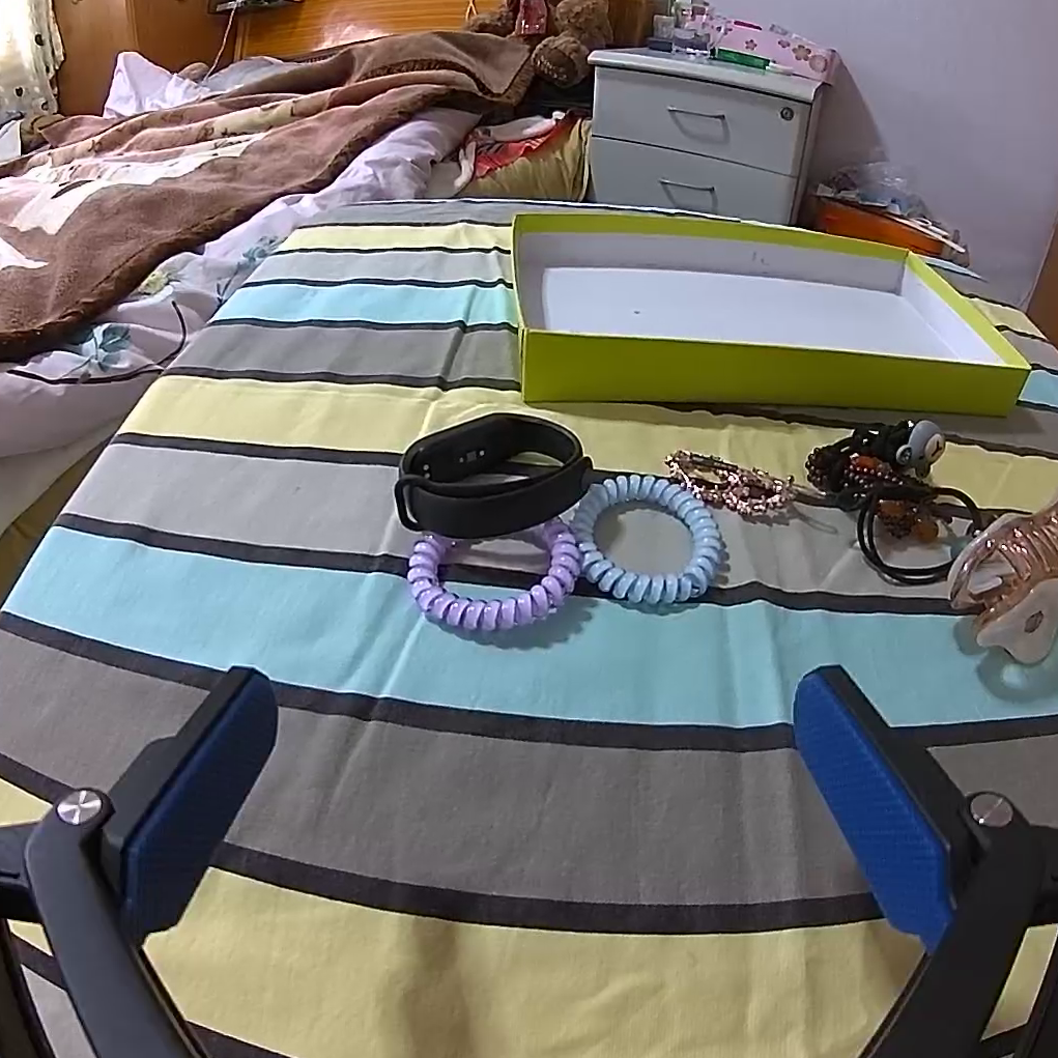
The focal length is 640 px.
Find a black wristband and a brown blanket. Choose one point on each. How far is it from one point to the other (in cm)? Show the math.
Black wristband: pixel (435, 498), depth ≈ 19.5 cm
Brown blanket: pixel (78, 223), depth ≈ 58.8 cm
Offset in the image plane ≈ 62.6 cm
Depth offset = 58.8 - 19.5 = 39.3 cm
Total distance = √(offset in the image plane² + depth offset²) = √(62.6² + 39.3²) = 73.9 cm
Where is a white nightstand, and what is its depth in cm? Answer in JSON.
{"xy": [717, 138], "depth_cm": 94.8}
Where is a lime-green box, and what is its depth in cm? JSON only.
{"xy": [636, 307], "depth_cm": 33.3}
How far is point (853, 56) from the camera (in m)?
1.054
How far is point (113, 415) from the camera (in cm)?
46.8
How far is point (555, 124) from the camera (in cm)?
106.2
